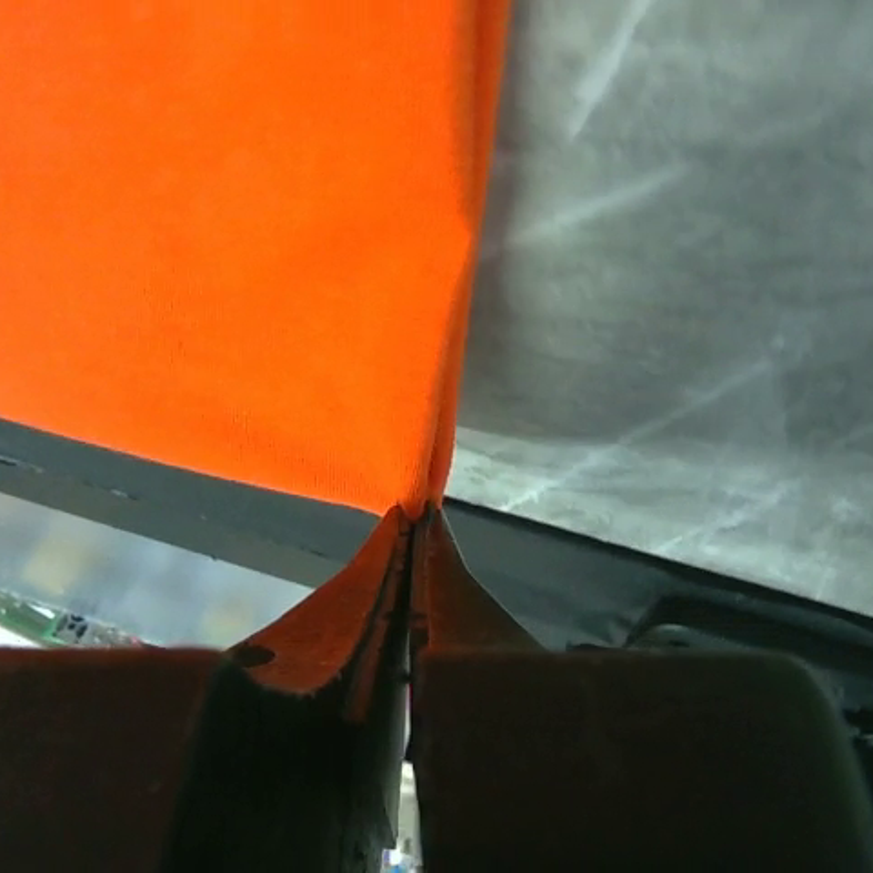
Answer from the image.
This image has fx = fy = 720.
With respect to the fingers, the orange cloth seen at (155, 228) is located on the left.
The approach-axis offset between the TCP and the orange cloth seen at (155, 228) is 16 mm.
